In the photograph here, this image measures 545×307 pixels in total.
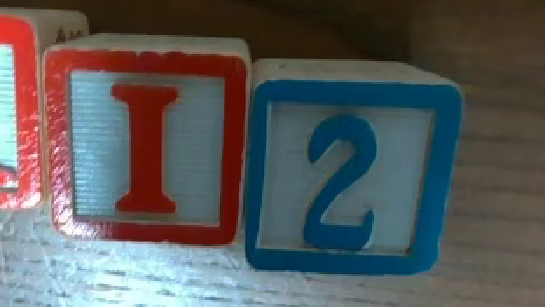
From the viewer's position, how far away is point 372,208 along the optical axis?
8.7 centimetres

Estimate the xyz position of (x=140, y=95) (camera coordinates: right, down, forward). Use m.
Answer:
(-0.019, -0.008, 0.081)

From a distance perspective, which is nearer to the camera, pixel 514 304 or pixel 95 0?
pixel 95 0

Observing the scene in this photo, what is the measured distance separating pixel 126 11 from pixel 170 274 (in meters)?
0.06

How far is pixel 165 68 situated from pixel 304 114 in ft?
0.07

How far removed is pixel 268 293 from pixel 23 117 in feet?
0.22

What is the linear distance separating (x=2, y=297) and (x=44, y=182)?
53 mm

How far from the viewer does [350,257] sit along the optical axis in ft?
0.29

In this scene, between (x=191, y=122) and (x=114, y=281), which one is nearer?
(x=191, y=122)

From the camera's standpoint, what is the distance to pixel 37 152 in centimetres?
8.2

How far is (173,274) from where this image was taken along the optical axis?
0.397ft

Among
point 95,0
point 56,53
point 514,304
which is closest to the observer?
point 56,53

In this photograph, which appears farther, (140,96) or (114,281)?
(114,281)

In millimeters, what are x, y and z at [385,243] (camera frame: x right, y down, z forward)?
(17, 14, 89)

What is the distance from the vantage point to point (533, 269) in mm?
125

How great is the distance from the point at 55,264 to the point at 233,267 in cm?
3.9

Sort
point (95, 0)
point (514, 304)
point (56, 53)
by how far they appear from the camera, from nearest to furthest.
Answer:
point (56, 53) → point (95, 0) → point (514, 304)

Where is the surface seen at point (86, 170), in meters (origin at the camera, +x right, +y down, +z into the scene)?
(-0.028, 0.002, 0.083)

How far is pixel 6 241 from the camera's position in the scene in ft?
0.38

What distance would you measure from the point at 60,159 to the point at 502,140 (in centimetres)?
8.4

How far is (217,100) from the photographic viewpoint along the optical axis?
0.08 m

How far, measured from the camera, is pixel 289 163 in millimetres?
85

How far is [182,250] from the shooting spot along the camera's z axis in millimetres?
120
